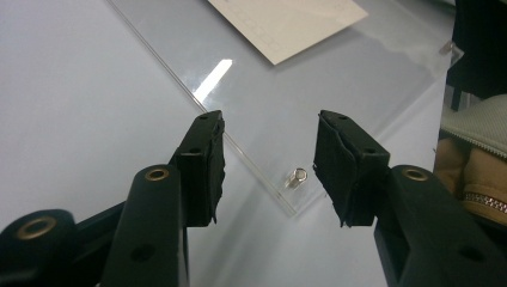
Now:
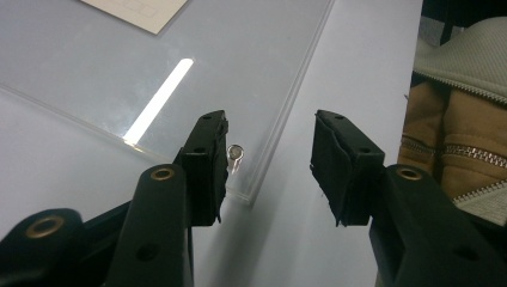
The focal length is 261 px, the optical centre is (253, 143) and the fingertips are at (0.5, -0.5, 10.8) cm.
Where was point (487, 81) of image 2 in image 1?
[504, 144]
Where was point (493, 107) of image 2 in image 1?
out of view
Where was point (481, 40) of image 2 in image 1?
[499, 110]
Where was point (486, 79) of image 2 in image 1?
[502, 142]
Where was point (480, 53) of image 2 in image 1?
[497, 120]
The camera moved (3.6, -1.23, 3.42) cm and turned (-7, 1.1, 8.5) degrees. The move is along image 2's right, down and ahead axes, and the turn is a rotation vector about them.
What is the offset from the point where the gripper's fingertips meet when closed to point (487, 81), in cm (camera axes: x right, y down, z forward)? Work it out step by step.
In image 1: (504, 144)
Lens distortion: small
With the camera's turn undone = (504, 144) rotated by (7, -1.1, -8.5) degrees = (493, 76)
Shift in x = 493 - 487 = 6 px, too small to triangulate
Depth ≈ 18.5 cm
Right of the camera ≈ 16.8 cm
Down from the camera ≈ -4.4 cm
Offset = (right, down, depth) - fingertips = (16.8, -4.4, 18.5) - (0.5, -0.5, 10.8) = (16.3, -3.9, 7.7) cm
Between the fingers? no
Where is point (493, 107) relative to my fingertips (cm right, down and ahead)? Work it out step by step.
In image 1: out of view, so can't triangulate
Depth ≈ 17.8 cm
Right of the camera ≈ 16.6 cm
Down from the camera ≈ -2.5 cm
Offset = (right, down, depth) - fingertips = (16.6, -2.5, 17.8) - (0.5, -0.5, 10.8) = (16.1, -2.0, 7.0) cm
Between the fingers? no
